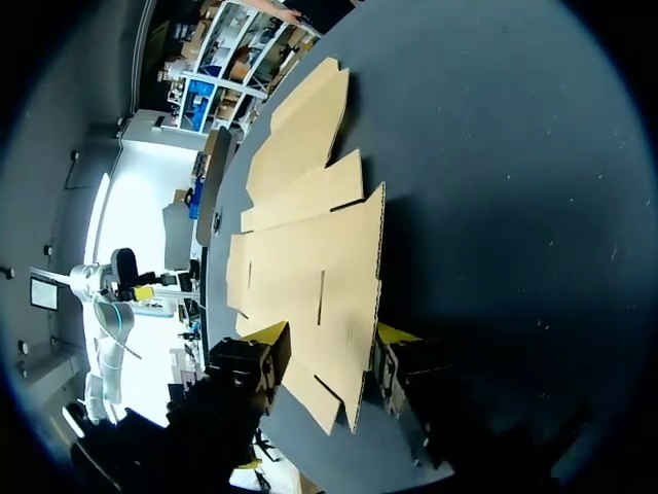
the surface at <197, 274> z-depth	132cm
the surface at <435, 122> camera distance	11cm
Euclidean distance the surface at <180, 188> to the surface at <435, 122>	378cm
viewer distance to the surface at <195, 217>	210cm
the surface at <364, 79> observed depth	16cm
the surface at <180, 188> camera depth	280cm
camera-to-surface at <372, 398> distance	12cm
